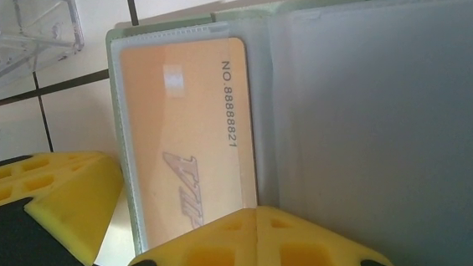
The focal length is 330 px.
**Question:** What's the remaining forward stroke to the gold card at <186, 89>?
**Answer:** About 0.024m, forward only.

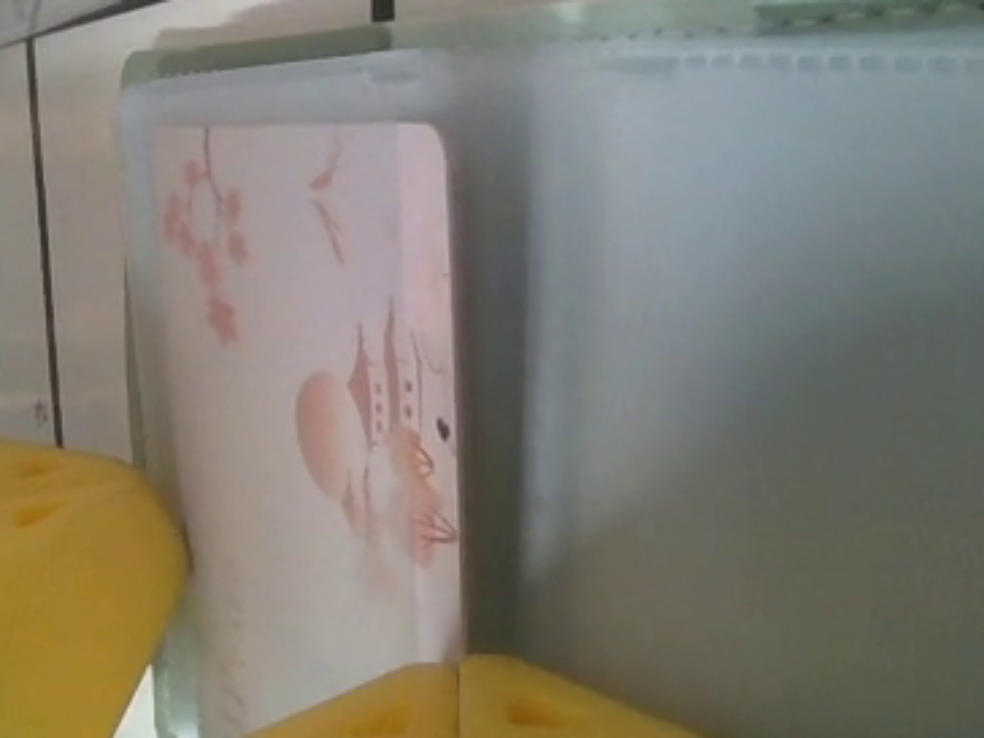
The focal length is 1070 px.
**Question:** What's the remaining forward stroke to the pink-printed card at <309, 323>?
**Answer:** About 0.029m, forward only.

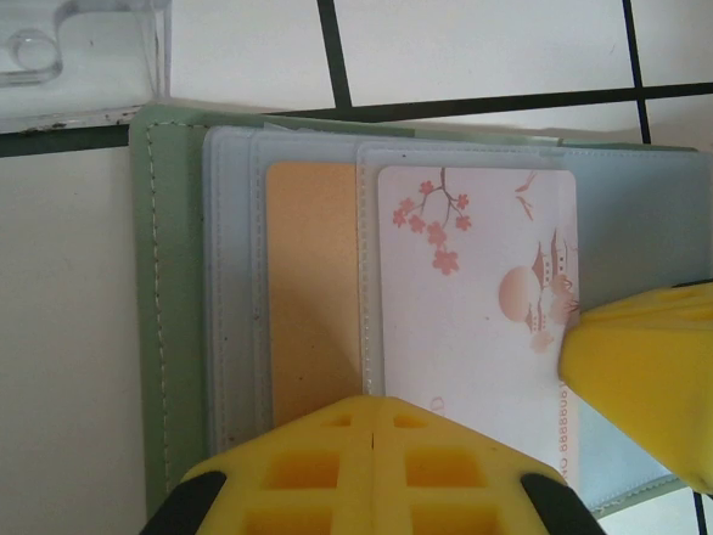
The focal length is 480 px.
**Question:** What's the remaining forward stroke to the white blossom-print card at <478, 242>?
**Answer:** About 0.028m, forward only.

